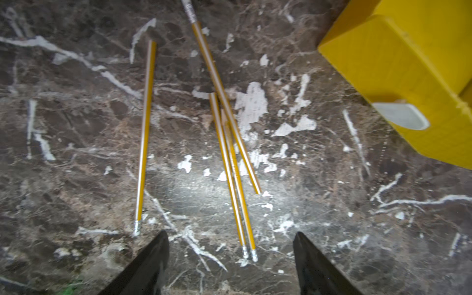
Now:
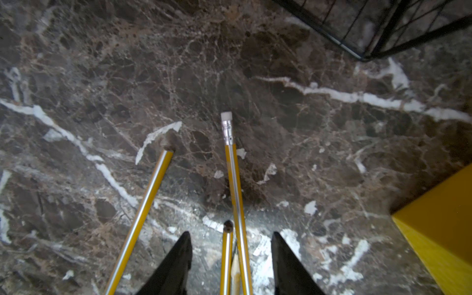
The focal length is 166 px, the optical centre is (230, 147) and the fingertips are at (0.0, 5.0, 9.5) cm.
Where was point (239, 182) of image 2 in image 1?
[210, 55]
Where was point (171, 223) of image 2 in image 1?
[171, 103]
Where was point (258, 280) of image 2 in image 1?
[242, 127]
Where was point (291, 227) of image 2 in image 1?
[255, 79]
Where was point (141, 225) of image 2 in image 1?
[149, 112]
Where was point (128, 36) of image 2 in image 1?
out of view
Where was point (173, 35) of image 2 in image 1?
out of view
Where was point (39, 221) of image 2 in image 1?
[72, 134]
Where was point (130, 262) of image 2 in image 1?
[150, 144]
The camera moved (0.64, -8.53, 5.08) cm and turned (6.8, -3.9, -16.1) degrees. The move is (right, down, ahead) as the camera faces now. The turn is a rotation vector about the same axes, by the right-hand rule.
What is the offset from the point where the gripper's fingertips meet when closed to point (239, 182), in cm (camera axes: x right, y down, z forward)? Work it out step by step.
Match in image 1: (210, 55)
Lens distortion: small, but non-square pixels can throw off triangulation
Depth by eye ≈ 11.2 cm
Right of the camera ≈ 0.6 cm
Down from the camera ≈ 2.2 cm
Offset = (right, down, depth) - fingertips = (0.6, 2.2, 11.2) - (0.0, 5.0, 9.5) = (0.6, -2.8, 1.7) cm
Is that point where the fingertips would close? no
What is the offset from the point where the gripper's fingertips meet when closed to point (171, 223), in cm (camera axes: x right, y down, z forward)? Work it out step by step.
Match in image 1: (171, 103)
Lens distortion: small
Corrected for the turn = (171, 103) rotated by (-6.8, 3.9, 16.1) degrees = (196, 112)
Disparity in y = 112 - 223 = -111 px
Pixels from centre = 112 - 147 = -35 px
Depth = (focal length * move down - pixels from centre * move ahead) / disparity = (166 * (-8.53) - (-35) * 5.08) / (-111) = (-1415.98 - (-177.8)) / (-111) = -1238.18 / (-111) = 11.2 cm
Right of the camera ≈ -4.0 cm
Down from the camera ≈ 4.8 cm
Offset = (right, down, depth) - fingertips = (-4.0, 4.8, 11.2) - (0.0, 5.0, 9.5) = (-4.0, -0.2, 1.7) cm
Is that point where the fingertips would close? no
